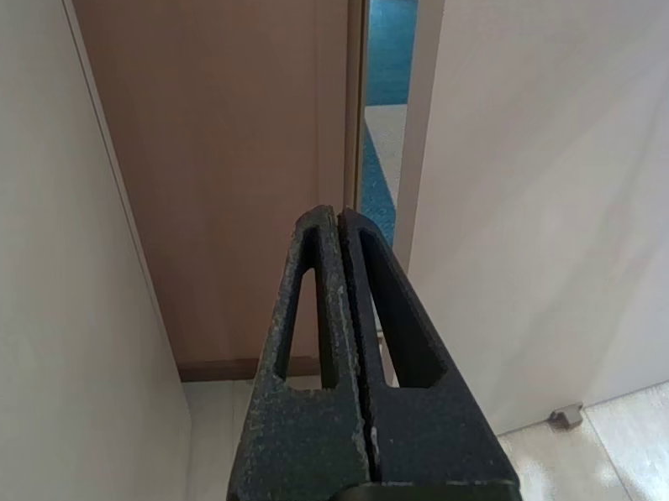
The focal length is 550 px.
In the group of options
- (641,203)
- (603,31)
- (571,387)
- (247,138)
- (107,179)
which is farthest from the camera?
(571,387)

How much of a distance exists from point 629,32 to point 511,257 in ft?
0.813

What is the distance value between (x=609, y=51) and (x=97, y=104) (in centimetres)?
49.9

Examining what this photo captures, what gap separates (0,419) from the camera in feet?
1.096

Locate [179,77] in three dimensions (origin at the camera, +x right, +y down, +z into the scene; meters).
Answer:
(-0.189, -0.211, 0.649)

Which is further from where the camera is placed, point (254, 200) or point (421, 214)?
point (254, 200)

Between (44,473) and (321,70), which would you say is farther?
(321,70)

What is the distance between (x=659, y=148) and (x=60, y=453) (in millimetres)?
643

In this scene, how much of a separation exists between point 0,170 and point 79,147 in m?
0.154

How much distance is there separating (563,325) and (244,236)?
0.461m

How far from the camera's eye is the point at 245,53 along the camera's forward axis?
0.649m

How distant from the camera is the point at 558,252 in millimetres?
652

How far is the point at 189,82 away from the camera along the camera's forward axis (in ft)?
2.154

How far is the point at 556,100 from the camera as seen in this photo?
52.1 centimetres

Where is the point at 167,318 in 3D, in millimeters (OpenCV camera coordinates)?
(-282, 115, 901)

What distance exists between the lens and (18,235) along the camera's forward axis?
37.1 cm

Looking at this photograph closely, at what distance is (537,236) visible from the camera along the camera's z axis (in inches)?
24.49

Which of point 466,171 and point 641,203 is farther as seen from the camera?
point 641,203

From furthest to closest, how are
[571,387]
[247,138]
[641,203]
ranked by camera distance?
1. [571,387]
2. [247,138]
3. [641,203]

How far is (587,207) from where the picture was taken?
620mm

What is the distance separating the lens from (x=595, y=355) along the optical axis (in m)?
0.812

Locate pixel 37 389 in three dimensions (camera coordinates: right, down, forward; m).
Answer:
(-0.219, 0.103, 0.384)

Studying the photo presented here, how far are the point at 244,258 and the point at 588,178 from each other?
1.613ft
